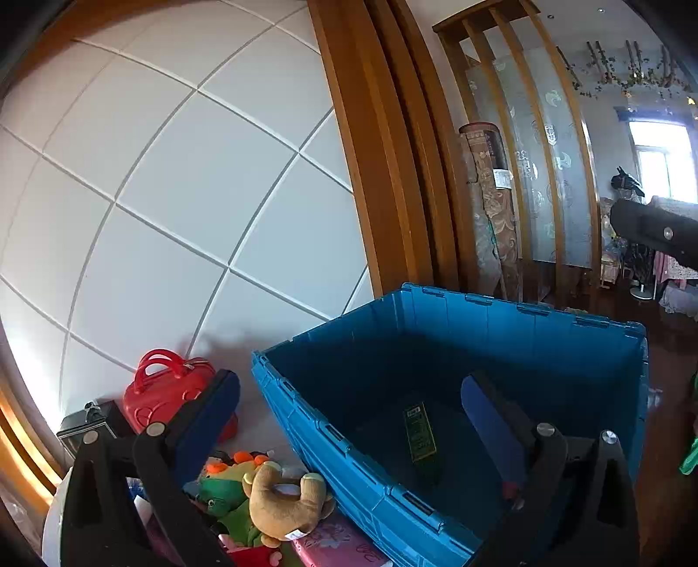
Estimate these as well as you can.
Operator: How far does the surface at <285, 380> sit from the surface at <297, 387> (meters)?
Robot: about 0.181m
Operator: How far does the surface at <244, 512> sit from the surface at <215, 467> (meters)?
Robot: about 0.112m
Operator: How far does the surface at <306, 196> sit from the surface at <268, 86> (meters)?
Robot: about 0.428m
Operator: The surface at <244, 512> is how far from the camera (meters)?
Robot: about 0.338m
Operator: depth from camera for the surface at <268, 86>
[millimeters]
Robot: about 660mm
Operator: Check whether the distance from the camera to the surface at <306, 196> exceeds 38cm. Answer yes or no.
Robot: yes
